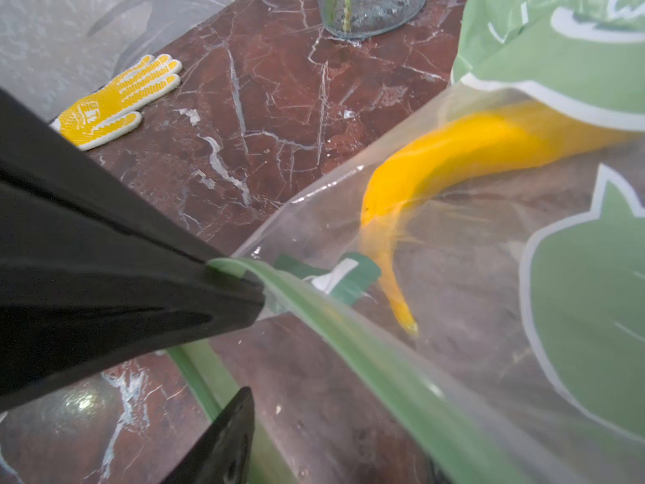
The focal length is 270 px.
Question: the camera and pixel column 50, row 265 less than 75mm apart? (yes/no)
Answer: Yes.

Question: Looking at this photo, is pixel column 175, row 336 farther from the camera than pixel column 311, row 63? (yes/no)
Answer: No.

Question: Looking at this photo, what's the depth of pixel column 304, row 147, in mm?
Answer: 238

Question: How far from the camera would you say pixel column 71, row 136 is, in mm?
Answer: 353

Question: Work out how far pixel column 224, row 141 is from the camera's viewpoint. Answer in mm.
Answer: 274

Question: Distance of pixel column 188, row 459 from the lens, in mm?
Answer: 61

Question: Can you measure pixel column 175, row 336 to pixel column 50, row 265, in mm?
Answer: 41

